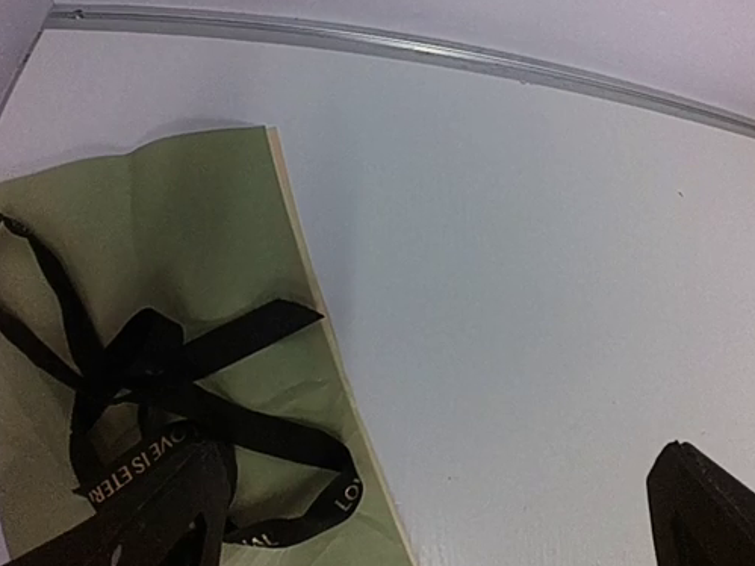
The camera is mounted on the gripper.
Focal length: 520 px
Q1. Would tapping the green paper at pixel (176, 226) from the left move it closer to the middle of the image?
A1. yes

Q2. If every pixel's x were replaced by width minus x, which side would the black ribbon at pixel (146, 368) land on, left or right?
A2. right

